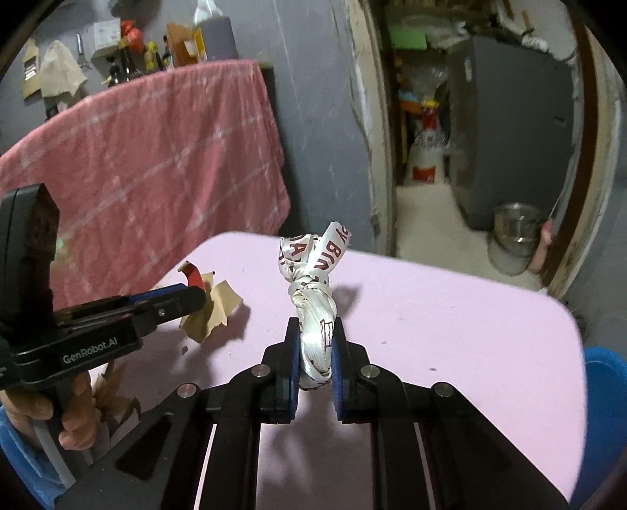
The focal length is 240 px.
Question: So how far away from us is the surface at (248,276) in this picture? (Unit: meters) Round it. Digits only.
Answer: 0.24

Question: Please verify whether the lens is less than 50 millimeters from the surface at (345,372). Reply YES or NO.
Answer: NO

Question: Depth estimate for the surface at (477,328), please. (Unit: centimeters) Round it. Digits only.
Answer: 15

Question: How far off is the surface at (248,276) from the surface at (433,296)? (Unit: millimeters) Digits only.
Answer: 175

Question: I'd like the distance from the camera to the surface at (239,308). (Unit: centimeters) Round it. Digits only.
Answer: 21

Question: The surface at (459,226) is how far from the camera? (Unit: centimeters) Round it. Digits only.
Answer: 97

